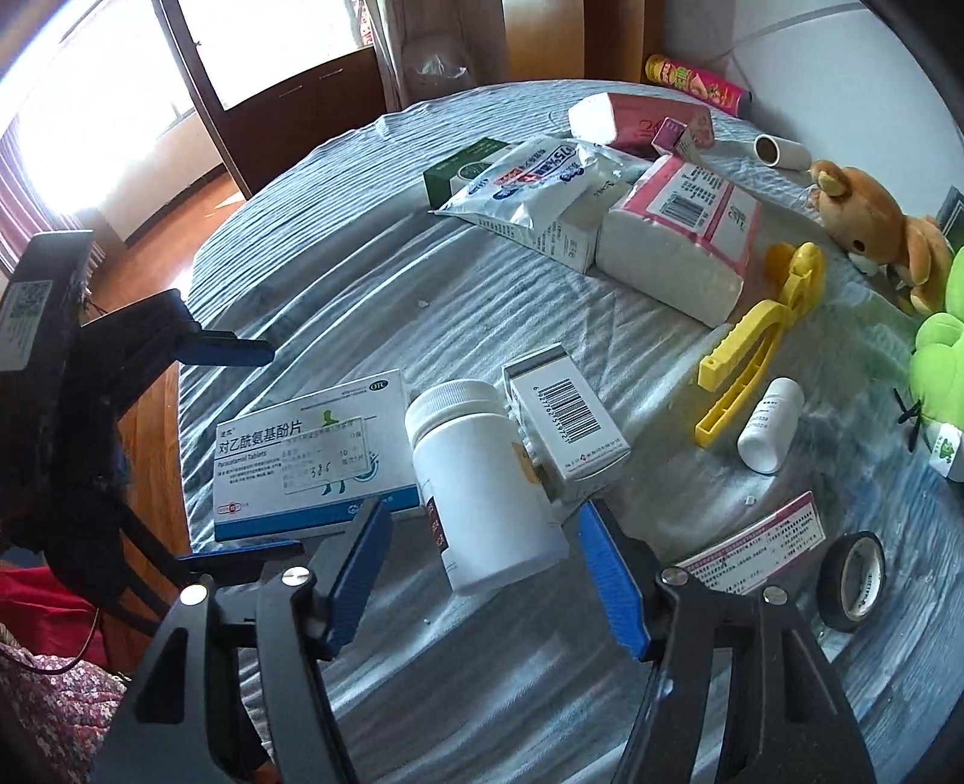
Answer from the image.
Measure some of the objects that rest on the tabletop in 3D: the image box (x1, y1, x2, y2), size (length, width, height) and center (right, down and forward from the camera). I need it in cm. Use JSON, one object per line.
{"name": "small white bottle", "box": [737, 378, 804, 475], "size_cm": [5.4, 2.9, 2.3], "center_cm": [15.0, 1.4, 15.0]}

